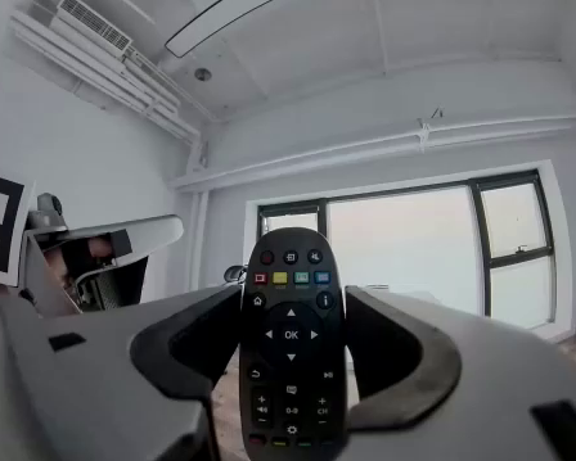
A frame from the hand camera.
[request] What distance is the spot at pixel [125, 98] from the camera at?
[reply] about 5.1 ft
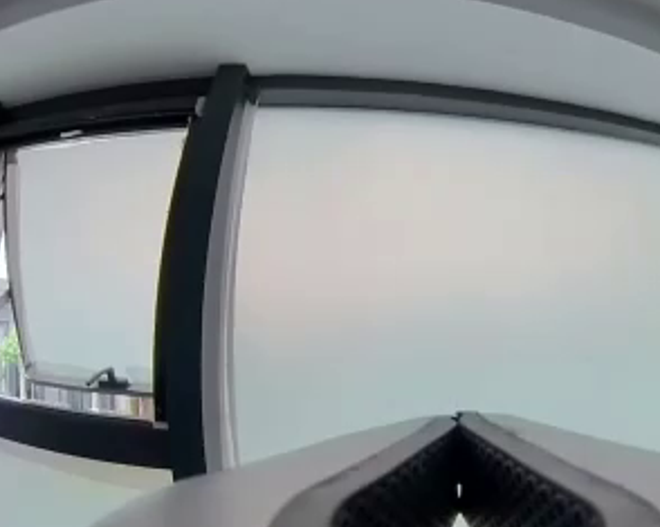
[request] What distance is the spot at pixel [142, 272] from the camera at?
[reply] about 2.7 ft
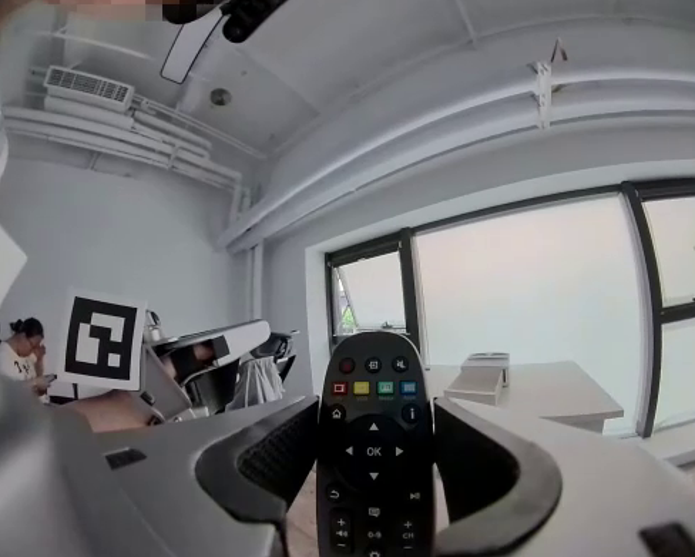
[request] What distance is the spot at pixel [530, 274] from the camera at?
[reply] about 3.6 ft
